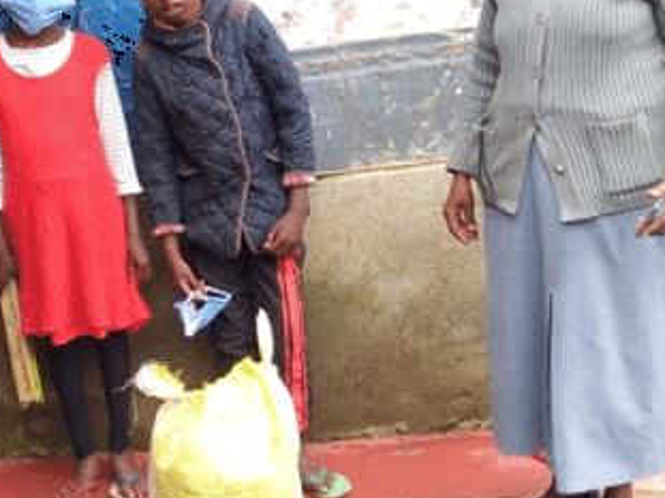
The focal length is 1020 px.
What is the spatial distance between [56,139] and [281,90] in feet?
2.20

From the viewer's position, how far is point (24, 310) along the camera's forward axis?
3069 mm

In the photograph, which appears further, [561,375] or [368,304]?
[368,304]

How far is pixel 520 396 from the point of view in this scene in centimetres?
274

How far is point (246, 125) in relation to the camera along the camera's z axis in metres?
2.83

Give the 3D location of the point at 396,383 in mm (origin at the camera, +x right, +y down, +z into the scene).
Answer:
(215, 459, 3561)

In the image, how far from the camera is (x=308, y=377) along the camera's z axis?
3489 millimetres

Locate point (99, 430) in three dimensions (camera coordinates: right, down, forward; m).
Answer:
(-0.81, 0.63, 3.54)

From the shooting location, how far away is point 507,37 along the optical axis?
2.51 metres

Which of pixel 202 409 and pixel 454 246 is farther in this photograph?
pixel 454 246

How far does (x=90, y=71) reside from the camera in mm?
2929

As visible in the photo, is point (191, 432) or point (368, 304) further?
point (368, 304)

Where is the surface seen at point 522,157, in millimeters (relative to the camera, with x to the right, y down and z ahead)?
(458, -224, 2525)

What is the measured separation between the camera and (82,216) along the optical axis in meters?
2.94

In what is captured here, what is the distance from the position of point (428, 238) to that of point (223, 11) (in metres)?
1.08

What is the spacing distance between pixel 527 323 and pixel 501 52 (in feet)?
2.27

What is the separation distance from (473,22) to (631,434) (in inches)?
53.6

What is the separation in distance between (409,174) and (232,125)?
0.75 m

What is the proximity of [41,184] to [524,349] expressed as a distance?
142cm

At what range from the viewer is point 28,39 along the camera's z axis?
9.44 feet

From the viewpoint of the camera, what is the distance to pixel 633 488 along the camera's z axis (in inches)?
123
